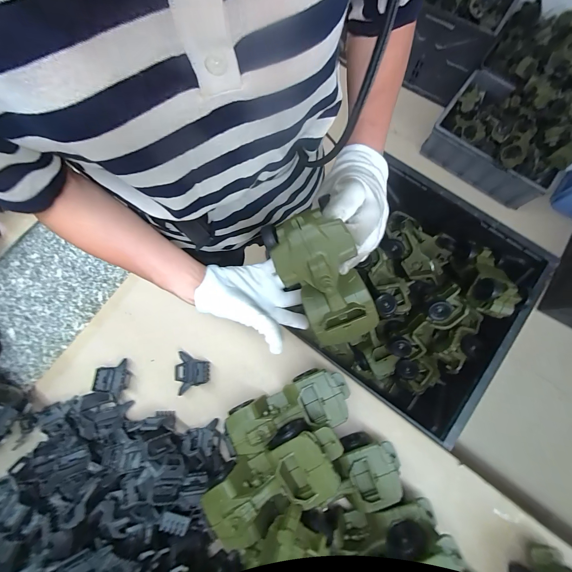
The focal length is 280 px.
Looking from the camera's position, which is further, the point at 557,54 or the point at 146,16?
the point at 557,54

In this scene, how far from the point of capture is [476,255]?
1.910 ft

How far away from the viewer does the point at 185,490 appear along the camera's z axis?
1.318 feet

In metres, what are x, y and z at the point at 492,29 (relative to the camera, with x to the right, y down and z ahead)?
(0.782, -0.974, 1.057)

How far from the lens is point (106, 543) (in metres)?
0.35

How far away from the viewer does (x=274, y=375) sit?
18.69 inches

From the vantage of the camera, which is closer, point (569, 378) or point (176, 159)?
point (176, 159)

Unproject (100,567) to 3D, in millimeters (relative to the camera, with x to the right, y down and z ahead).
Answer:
(-221, 336, 333)

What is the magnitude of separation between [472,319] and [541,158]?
0.93 m

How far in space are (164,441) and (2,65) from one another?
1.430 ft

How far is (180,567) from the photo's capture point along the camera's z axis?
1.175ft

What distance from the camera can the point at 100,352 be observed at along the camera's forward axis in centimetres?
47.7

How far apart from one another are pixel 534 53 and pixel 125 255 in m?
1.69

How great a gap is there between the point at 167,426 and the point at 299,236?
365 millimetres

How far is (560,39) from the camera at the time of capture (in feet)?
3.53

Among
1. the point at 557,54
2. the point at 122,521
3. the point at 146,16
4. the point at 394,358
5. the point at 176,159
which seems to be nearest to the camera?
the point at 146,16

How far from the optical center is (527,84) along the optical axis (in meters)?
1.05

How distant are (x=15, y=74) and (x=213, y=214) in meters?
0.22

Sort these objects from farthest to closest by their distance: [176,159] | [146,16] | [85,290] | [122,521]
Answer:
[85,290] → [122,521] → [176,159] → [146,16]

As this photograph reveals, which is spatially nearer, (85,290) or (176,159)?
(176,159)

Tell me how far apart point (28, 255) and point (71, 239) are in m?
0.31

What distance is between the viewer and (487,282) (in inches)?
20.57

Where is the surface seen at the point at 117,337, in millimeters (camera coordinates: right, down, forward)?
(-294, 90, 485)
